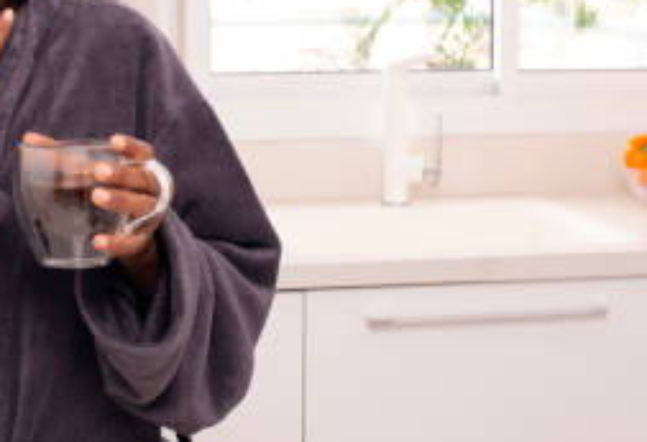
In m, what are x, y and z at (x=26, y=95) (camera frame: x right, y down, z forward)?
(-0.27, -0.11, 1.31)

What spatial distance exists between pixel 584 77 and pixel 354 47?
0.48m

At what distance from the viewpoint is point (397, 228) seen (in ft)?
8.67

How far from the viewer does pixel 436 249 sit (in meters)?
2.35

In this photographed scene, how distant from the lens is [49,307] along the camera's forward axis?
1290mm

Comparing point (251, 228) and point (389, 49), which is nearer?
point (251, 228)

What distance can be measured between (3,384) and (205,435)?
3.32 ft

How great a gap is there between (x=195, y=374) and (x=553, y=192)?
1.80 meters

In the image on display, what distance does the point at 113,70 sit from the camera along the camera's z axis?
1350 millimetres

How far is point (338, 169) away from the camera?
2.85 meters

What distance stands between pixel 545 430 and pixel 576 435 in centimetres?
5

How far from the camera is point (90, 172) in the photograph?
3.49 ft

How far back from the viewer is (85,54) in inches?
52.9

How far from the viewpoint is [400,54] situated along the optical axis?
9.58 ft

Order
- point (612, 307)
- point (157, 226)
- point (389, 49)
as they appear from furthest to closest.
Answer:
point (389, 49)
point (612, 307)
point (157, 226)

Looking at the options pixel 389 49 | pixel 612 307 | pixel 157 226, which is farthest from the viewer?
pixel 389 49

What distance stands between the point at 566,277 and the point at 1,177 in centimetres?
128

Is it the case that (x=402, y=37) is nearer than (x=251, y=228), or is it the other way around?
(x=251, y=228)

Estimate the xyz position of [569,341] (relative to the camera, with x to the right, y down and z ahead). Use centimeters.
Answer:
(39, 19, 238)

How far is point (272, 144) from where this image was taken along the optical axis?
281 centimetres

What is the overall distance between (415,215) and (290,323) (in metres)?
0.54

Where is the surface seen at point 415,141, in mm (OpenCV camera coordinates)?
(181, -158, 2891)
